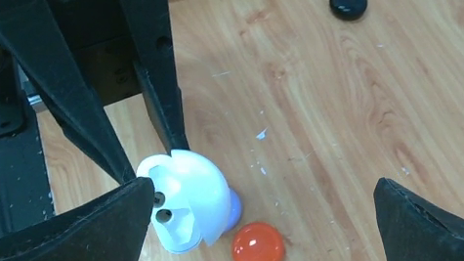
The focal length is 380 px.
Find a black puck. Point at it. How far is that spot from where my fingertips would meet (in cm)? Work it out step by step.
Where the fingertips would meet: at (262, 188), depth ≈ 14.9 cm
Black puck: at (348, 1), depth ≈ 48.0 cm
Ahead = object depth - fingertip depth = 48.0 - 14.9 = 33.1 cm
Right of the fingertips ≈ 9.3 cm
Down from the fingertips ≈ -19.3 cm
Distance = √(ahead² + right² + down²) = √(33.1² + 9.3² + (-19.3)²) = 39.4 cm
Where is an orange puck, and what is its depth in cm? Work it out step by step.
Position in the image: (257, 243)
Edges: (232, 248), (284, 248)
Size in the image = 284 - 232 = 52 px
Physical size ≈ 4.8 cm
Depth = focal length × physical size / size in the image = 380 × 4.8 / 52 = 35.1 cm
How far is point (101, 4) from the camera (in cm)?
17.1
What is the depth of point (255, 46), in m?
0.471
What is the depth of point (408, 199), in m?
0.117
